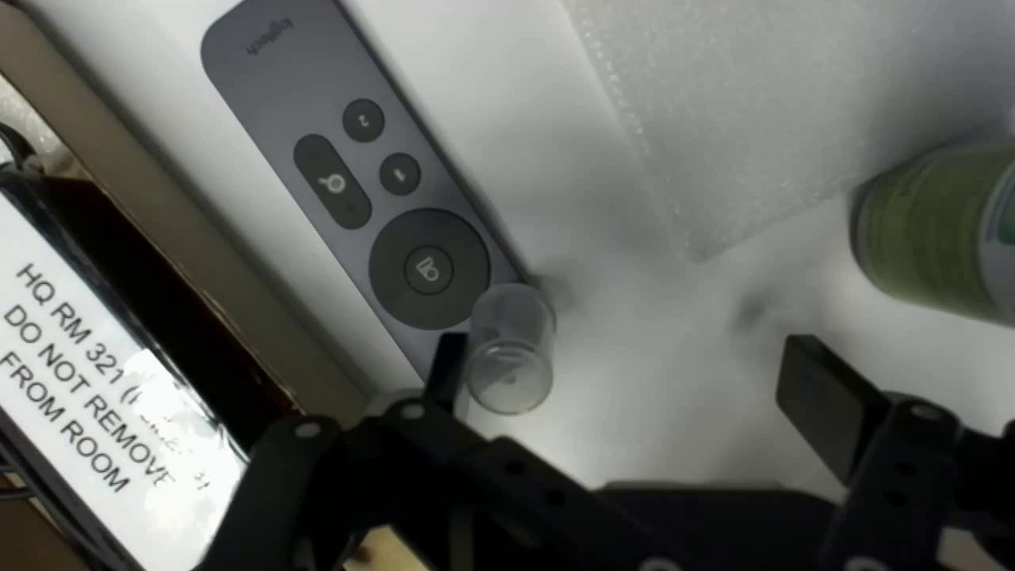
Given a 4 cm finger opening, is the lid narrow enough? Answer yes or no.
yes
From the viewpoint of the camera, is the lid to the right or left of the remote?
right
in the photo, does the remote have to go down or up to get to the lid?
down
